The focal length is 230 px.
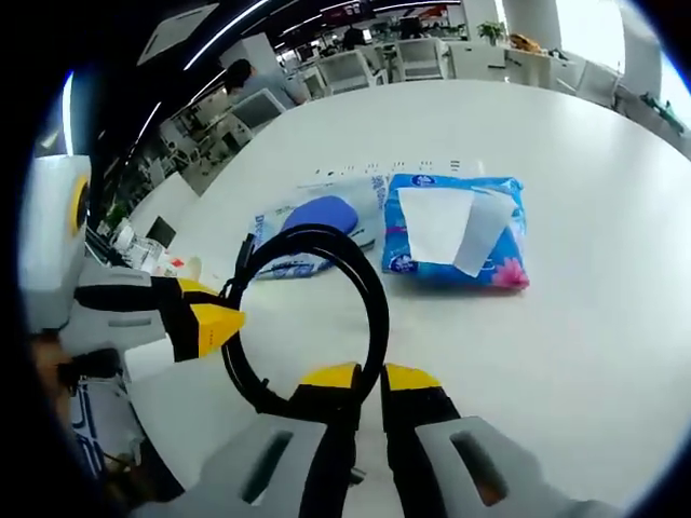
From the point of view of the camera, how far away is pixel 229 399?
0.178 meters

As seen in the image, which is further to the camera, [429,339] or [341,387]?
[429,339]

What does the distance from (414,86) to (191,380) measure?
817mm

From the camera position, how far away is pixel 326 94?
1.728 m

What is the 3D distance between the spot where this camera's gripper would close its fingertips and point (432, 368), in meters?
0.051

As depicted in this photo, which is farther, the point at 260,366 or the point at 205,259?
the point at 205,259

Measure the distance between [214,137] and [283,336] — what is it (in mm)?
4608

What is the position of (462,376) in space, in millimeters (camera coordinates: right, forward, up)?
(73, 140, -81)

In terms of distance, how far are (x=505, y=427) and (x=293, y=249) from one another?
0.195 metres

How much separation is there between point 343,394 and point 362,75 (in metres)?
2.262

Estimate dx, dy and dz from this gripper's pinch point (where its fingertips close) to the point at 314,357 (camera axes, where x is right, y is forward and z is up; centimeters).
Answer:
(-5.1, 5.4, -2.4)

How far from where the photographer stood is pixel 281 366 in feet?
0.609

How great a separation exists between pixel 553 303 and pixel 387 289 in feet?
0.492

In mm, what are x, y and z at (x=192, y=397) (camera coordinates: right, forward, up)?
(-208, 188, -164)

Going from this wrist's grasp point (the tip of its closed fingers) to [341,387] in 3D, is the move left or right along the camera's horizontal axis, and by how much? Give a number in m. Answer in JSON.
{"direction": "left", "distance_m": 0.019}

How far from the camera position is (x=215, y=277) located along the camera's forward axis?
0.930 feet

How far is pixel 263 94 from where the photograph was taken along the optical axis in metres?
1.034

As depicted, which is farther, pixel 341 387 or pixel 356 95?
pixel 356 95

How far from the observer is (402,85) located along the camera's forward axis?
21.15 inches

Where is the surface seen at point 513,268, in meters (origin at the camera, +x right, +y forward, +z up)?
(0.119, 0.151, -0.003)

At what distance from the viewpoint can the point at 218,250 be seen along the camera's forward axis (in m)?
0.318

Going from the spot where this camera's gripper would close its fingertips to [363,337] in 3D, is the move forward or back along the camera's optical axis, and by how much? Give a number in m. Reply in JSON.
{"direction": "forward", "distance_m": 0.051}

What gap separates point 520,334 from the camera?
0.140 metres

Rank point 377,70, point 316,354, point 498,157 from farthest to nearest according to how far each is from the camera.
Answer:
point 377,70
point 498,157
point 316,354

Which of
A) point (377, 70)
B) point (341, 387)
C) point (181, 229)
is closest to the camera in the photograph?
point (341, 387)

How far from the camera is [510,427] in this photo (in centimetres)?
10.6

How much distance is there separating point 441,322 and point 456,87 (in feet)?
2.042
